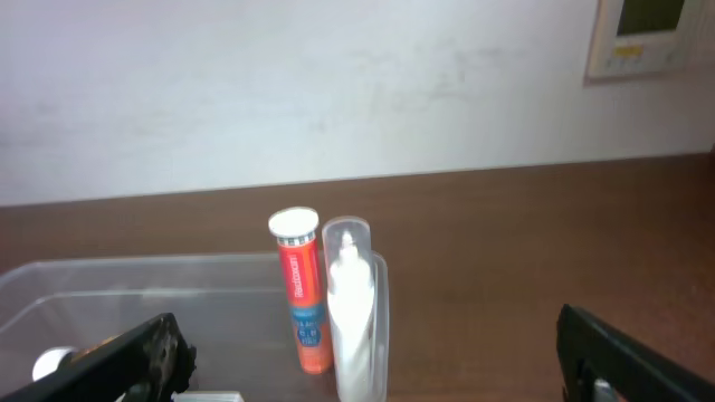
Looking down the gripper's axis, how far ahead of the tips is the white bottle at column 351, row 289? The white bottle at column 351, row 289 is 4.3 in ahead.
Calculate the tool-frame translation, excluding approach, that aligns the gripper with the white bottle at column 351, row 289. Shift 0.1 in to the left and 2.9 in down.
